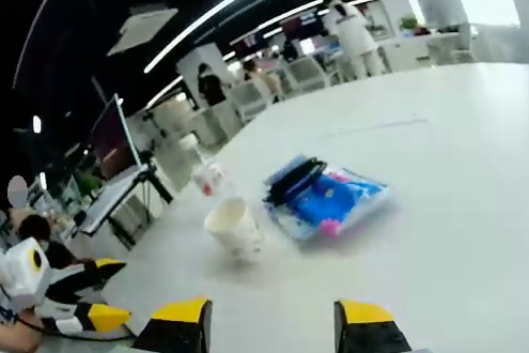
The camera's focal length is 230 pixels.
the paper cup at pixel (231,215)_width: 2.1 inches
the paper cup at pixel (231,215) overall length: 3.6 inches
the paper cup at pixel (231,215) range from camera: 13.0 inches
